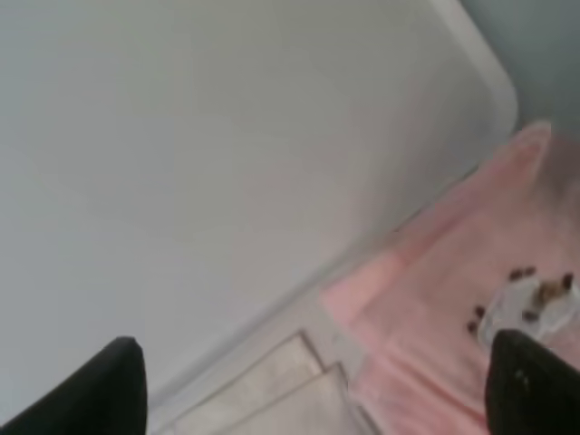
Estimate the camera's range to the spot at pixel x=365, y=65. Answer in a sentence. The z-distance from the camera to the spot at pixel x=365, y=65 is 12.5 in.
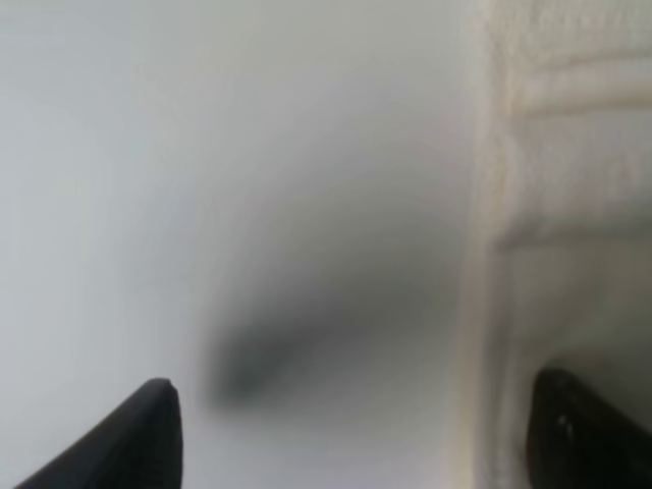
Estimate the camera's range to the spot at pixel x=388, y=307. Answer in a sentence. The z-distance from the camera to the spot at pixel x=388, y=307 is 4.6 in.
